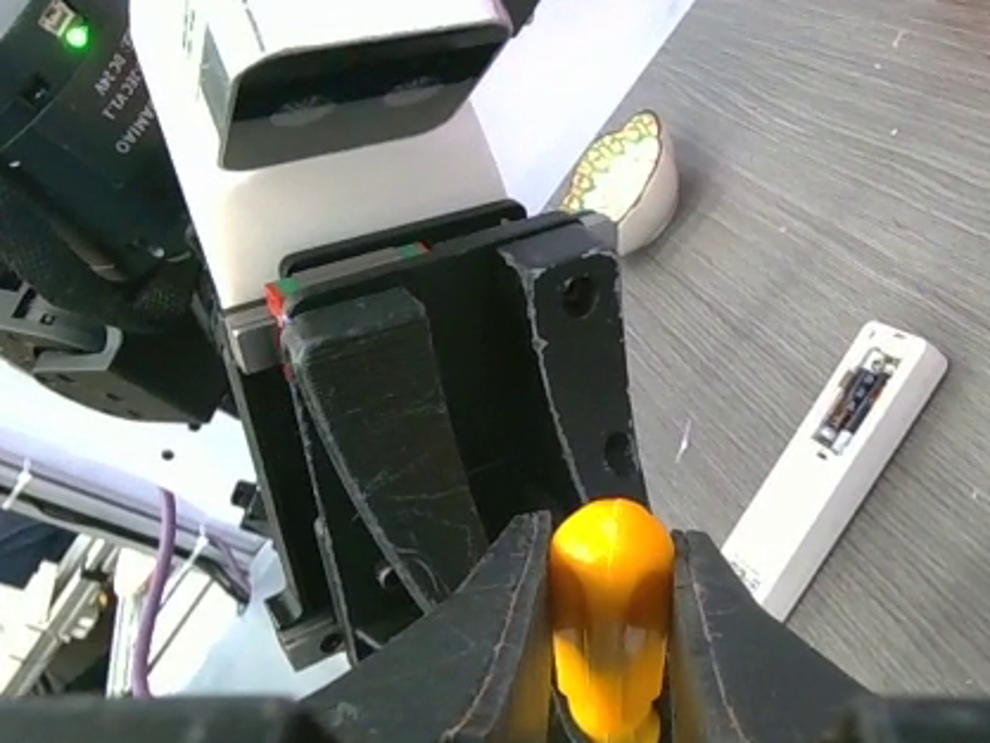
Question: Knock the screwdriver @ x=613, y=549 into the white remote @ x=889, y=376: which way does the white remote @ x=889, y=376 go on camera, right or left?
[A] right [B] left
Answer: A

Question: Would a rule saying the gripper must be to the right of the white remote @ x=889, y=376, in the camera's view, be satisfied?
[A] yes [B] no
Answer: B

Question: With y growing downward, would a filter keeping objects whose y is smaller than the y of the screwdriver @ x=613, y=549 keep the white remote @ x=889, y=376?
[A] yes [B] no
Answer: A

